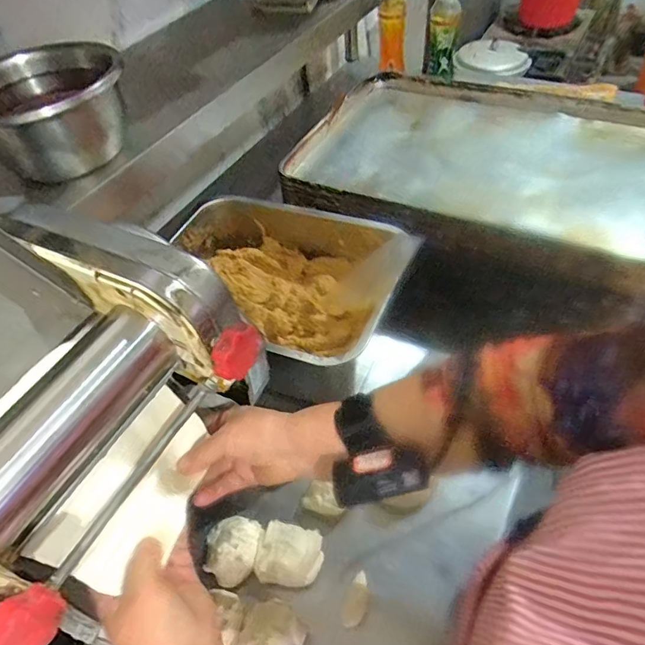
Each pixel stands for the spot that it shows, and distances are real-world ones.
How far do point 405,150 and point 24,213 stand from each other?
637 millimetres

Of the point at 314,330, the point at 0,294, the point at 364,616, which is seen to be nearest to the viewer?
the point at 0,294

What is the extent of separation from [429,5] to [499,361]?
1108mm

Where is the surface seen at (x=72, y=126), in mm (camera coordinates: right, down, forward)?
(-279, -217, 557)

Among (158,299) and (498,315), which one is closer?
(158,299)

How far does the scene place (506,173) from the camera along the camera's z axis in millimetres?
770

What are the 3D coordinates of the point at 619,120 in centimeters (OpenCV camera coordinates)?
(54.7, -37.0, 88.5)

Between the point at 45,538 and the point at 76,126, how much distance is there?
0.441 metres

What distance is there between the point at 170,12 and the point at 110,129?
0.438 meters

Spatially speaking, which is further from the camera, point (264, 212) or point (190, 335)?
point (264, 212)

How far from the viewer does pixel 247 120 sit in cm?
119.0

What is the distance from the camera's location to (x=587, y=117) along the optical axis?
0.894m

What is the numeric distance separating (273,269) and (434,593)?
0.510 m

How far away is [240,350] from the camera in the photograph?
0.353 m

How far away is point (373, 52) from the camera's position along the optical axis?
4.796ft

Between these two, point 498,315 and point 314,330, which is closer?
point 314,330

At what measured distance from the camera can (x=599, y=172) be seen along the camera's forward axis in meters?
0.769

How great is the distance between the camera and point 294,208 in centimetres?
74.1

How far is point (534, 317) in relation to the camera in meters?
0.712

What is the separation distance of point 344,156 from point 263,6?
0.306 metres

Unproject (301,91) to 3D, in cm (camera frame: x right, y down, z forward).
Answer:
(-5.2, -58.0, 124.8)

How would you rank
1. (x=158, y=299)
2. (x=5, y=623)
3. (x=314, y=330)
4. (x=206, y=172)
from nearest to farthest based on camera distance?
(x=5, y=623) → (x=158, y=299) → (x=314, y=330) → (x=206, y=172)

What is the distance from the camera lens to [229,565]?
51.7cm
